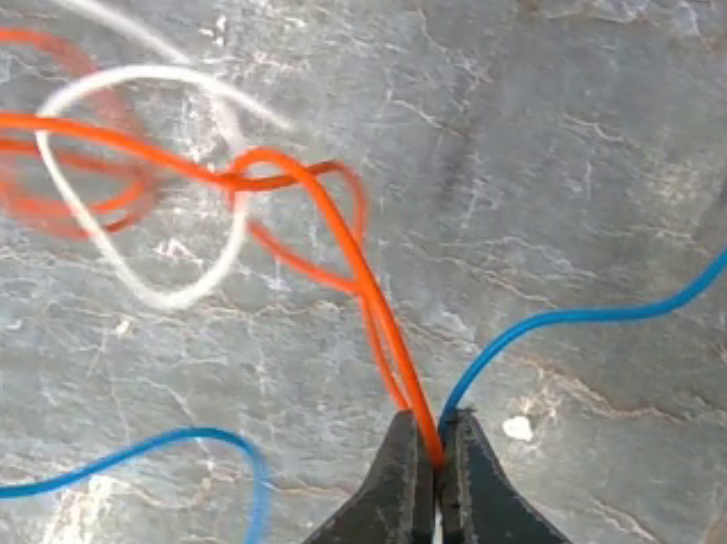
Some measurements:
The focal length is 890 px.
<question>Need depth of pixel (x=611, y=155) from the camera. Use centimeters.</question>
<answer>18.5</answer>
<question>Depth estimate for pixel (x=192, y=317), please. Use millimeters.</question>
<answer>217</answer>
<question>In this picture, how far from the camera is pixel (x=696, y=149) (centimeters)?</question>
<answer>18.1</answer>
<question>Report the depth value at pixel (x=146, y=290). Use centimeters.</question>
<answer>21.8</answer>
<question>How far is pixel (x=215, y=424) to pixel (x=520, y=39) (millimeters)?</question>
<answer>117</answer>
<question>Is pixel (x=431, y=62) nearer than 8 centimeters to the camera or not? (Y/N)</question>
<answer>N</answer>
